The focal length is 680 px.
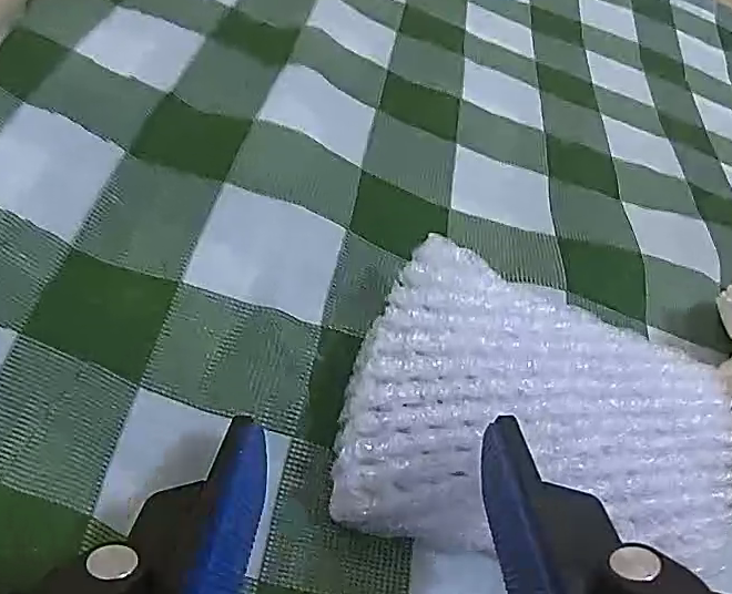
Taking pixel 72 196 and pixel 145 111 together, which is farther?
pixel 145 111

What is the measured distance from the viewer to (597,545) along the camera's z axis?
0.079 meters

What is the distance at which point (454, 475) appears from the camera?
0.119 meters

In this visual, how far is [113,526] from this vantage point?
110mm

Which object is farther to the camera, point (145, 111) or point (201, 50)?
point (201, 50)

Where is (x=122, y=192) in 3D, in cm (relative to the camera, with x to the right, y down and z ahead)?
(-5.7, -2.4, 15.1)

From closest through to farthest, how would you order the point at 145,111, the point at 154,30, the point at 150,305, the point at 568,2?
the point at 150,305
the point at 145,111
the point at 154,30
the point at 568,2

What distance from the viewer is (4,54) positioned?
0.156 metres

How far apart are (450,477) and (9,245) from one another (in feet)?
0.331

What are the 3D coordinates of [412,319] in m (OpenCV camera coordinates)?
(0.009, 0.004, 0.133)

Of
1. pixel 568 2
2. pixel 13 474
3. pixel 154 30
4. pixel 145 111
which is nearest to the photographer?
pixel 13 474

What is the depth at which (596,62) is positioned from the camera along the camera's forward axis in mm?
283

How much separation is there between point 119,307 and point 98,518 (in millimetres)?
45

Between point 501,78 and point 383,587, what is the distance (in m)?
0.193

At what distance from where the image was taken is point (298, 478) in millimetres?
126

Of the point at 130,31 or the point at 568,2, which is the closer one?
the point at 130,31

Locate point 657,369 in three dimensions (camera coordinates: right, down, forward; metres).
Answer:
(0.065, 0.017, 0.144)

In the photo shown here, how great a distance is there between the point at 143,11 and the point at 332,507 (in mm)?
160

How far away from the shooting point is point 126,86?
0.170 metres

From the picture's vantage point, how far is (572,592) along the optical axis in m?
0.071

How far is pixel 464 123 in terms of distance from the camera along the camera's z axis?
217 millimetres

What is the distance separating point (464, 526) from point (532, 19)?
0.817 ft

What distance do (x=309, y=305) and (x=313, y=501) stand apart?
0.148ft
